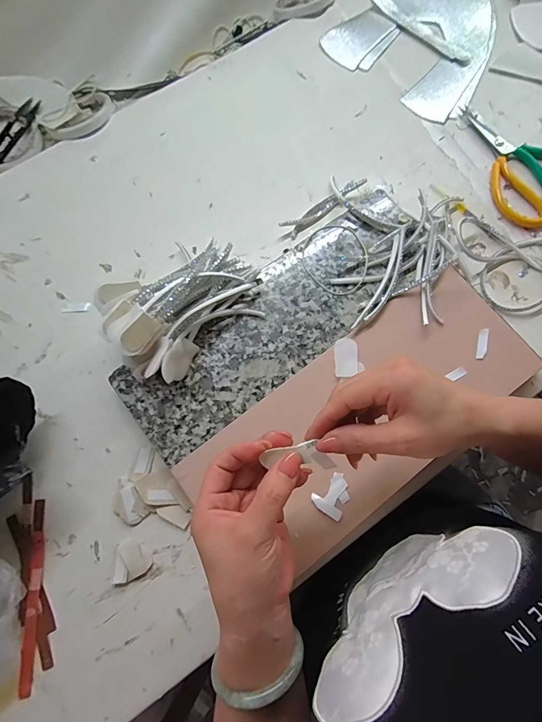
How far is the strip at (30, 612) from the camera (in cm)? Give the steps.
Opposite edges: (43, 501), (23, 699)
Real size ≈ 19.4 cm
Size in the image = √((43 − 23)² + (699 − 501)²) = 199 px
Focal length ≈ 370 px
Depth = focal length × real size / size in the image = 370 × 19.4 / 199 = 36.1 cm
